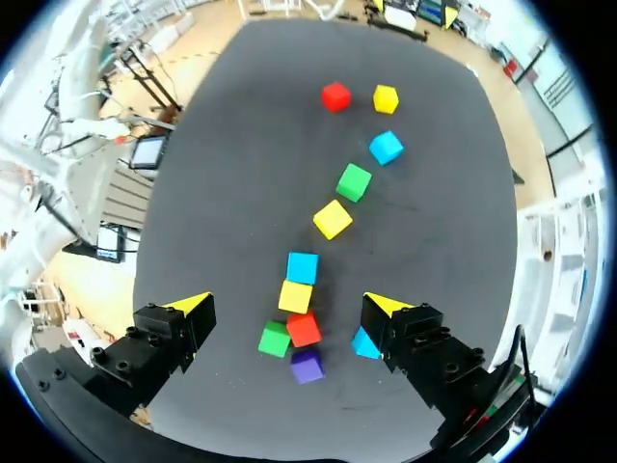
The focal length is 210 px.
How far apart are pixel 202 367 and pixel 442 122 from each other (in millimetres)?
554

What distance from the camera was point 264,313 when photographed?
22.9 cm

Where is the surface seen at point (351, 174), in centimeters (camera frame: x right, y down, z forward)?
(6.3, -5.7, 21.9)

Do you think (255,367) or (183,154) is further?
(183,154)

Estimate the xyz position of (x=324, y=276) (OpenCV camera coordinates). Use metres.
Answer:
(0.034, 0.061, 0.232)

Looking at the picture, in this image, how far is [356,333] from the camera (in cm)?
21.8

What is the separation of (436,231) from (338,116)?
215 mm

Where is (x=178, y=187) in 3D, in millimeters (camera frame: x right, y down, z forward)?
(-170, -54, 261)

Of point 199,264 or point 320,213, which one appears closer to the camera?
point 320,213

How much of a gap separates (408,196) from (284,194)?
0.163 metres

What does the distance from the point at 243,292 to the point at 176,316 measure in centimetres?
16.8

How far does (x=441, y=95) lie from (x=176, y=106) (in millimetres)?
1590

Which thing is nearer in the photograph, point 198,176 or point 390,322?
point 390,322

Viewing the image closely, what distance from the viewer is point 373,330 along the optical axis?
0.089m

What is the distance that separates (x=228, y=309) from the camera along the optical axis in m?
0.231

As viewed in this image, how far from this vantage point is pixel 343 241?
0.777ft

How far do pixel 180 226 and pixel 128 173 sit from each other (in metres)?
0.408

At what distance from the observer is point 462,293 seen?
213 mm

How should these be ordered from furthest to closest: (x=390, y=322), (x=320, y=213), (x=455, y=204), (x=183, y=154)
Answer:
(x=183, y=154)
(x=455, y=204)
(x=320, y=213)
(x=390, y=322)

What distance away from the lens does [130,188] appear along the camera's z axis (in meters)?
0.455

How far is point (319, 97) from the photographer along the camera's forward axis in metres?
0.272

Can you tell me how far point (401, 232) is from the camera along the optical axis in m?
0.234

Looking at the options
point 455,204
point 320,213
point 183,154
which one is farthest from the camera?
point 183,154
